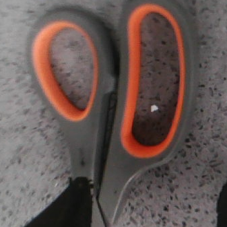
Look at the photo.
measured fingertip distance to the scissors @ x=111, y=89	54 millimeters.
